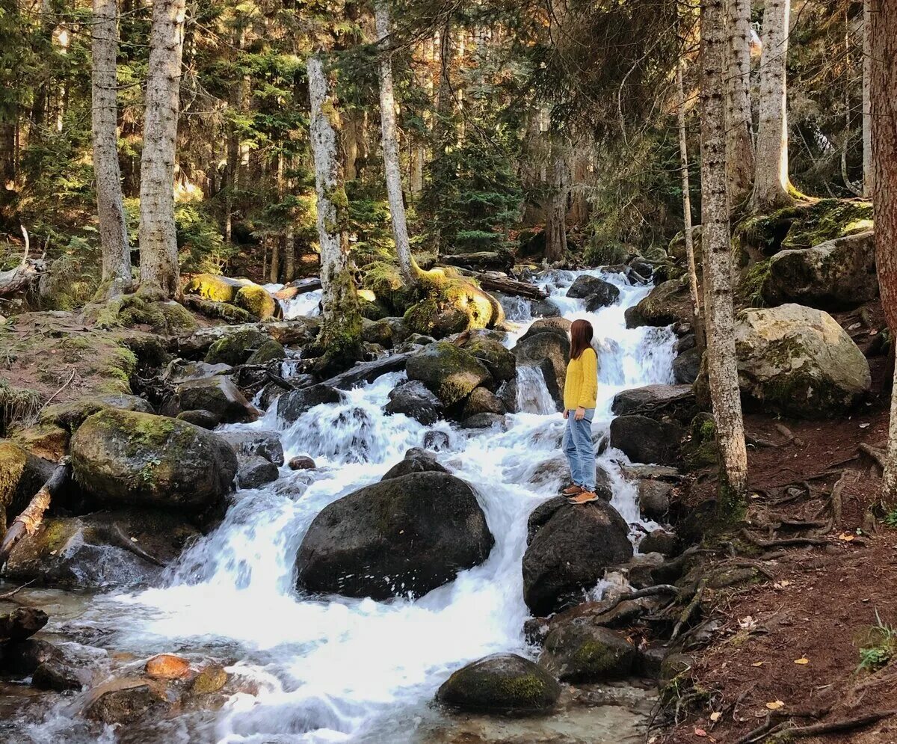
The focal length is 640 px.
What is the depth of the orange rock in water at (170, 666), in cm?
554.3
